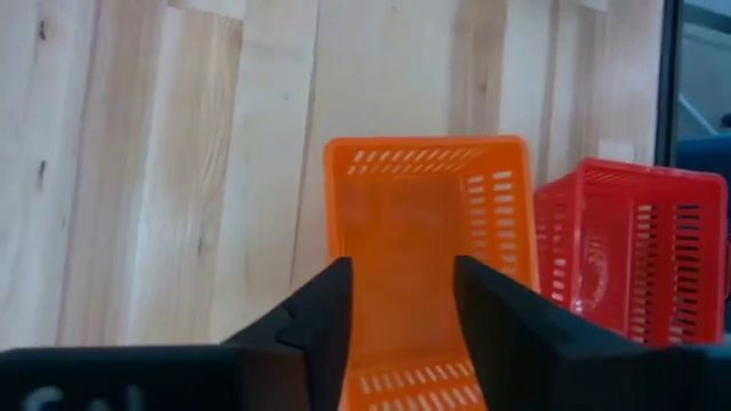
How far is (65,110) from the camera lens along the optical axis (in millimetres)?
203

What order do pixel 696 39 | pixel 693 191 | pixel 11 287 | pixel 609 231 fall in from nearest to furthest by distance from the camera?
pixel 11 287 < pixel 693 191 < pixel 609 231 < pixel 696 39

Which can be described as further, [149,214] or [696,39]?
[696,39]

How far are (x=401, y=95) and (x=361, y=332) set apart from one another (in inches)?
6.24

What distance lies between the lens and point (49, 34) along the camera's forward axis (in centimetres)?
20.3

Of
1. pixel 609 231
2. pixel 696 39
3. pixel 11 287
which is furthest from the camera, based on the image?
pixel 696 39

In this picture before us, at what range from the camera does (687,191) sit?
0.249 meters

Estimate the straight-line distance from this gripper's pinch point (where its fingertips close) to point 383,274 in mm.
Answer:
133

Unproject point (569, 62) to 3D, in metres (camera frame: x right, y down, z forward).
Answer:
(0.153, -0.112, 0.280)

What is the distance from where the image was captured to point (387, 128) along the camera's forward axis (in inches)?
9.68

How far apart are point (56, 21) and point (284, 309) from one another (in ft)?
0.787

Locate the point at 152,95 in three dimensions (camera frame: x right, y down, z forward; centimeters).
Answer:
(-12.6, -6.6, 21.4)

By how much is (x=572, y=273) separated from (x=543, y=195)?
63 millimetres

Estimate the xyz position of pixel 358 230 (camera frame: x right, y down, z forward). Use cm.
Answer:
(-0.7, 1.3, 23.8)

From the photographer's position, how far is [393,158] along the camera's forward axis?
206mm

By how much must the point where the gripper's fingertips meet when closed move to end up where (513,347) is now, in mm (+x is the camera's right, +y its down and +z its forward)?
(18, 8, -39)

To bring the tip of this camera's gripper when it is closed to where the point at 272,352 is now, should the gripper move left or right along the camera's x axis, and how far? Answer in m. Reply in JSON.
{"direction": "left", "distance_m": 0.022}

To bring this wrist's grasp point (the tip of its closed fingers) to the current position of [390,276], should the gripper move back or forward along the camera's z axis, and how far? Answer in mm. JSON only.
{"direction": "forward", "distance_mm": 132}

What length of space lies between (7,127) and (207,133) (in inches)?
3.96

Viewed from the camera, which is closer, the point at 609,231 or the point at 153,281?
the point at 153,281

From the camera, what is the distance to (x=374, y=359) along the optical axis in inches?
9.35

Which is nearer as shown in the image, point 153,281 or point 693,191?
point 153,281

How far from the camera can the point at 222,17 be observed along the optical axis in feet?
0.734

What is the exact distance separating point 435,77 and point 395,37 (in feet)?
0.125

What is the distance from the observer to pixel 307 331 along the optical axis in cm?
6.3

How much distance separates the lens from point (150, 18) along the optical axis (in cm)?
21.5

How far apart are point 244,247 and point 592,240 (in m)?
0.251
